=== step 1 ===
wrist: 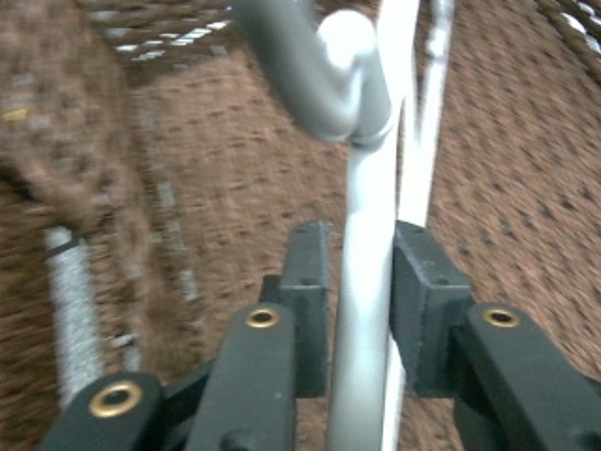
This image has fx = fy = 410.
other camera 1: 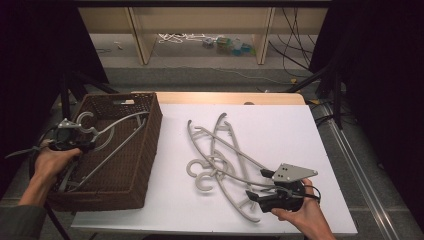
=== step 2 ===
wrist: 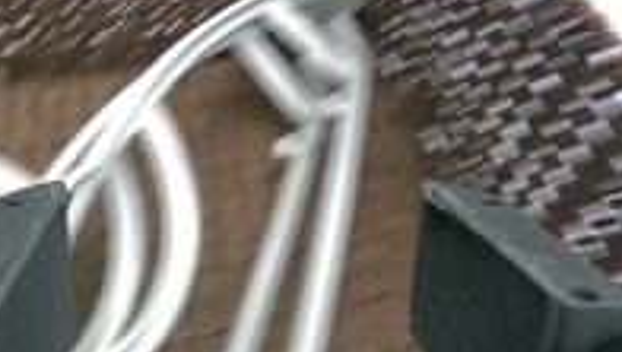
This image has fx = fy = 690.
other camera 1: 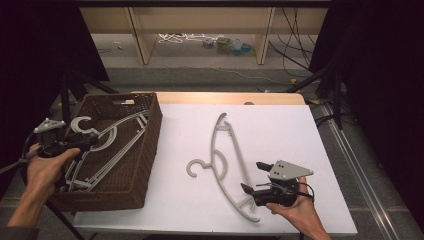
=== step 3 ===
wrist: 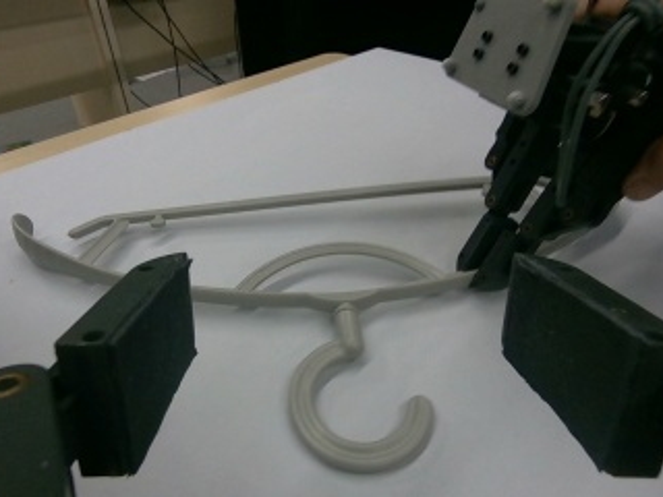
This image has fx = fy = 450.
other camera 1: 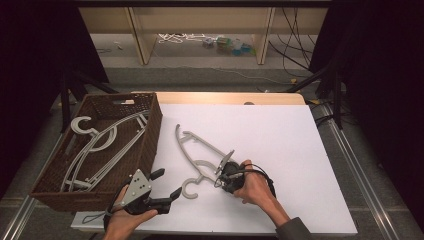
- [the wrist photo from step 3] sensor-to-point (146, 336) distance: 7.4 centimeters.
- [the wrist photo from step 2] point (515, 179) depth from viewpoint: 27.4 centimeters.
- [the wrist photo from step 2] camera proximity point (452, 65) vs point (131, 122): Point (131, 122).
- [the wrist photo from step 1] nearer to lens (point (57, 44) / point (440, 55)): Point (57, 44).
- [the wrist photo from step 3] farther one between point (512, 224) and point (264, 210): Point (264, 210).
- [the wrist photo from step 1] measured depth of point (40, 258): 11.5 centimeters.
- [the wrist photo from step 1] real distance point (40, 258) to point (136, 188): 8.3 centimeters.
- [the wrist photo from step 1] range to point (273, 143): 22.2 centimeters.
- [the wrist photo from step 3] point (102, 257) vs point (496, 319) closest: Point (496, 319).
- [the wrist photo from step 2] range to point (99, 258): 26.3 centimeters.
